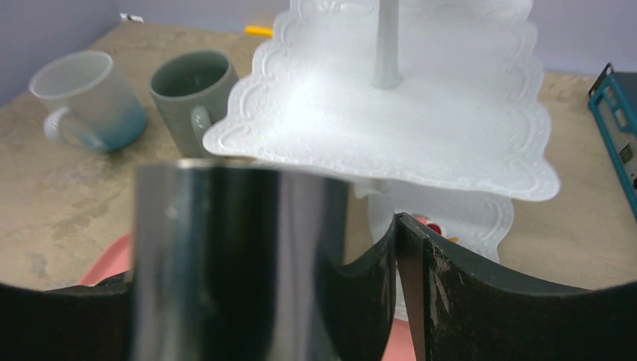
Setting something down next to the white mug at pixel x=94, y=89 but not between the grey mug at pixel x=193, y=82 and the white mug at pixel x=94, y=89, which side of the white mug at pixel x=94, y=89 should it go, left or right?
left
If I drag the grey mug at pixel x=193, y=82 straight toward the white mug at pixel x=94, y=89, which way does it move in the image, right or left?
left
